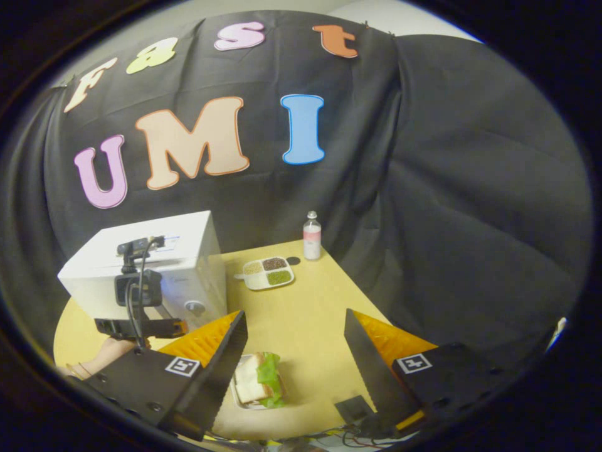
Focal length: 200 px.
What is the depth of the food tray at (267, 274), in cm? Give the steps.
True span ≈ 17.0 cm
Edges: (241, 278), (291, 268)
Span in the image = √((291 − 241)² + (278 − 268)²) = 51 px
Depth = focal length × true span ÷ span in the image = 200 × 17.0 ÷ 51 = 66.7 cm
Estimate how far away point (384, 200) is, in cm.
86.4
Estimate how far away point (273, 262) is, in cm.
70.2
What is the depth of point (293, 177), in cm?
70.9
